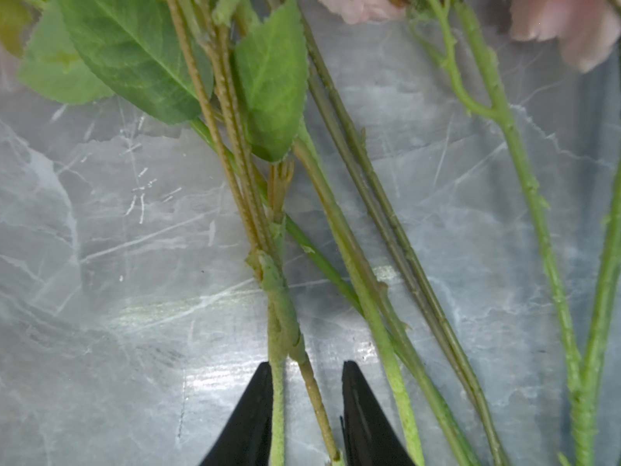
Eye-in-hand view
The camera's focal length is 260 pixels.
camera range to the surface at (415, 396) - 13.4 centimetres
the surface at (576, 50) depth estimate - 9.4 centimetres
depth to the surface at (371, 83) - 11.6 centimetres
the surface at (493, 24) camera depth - 11.3 centimetres
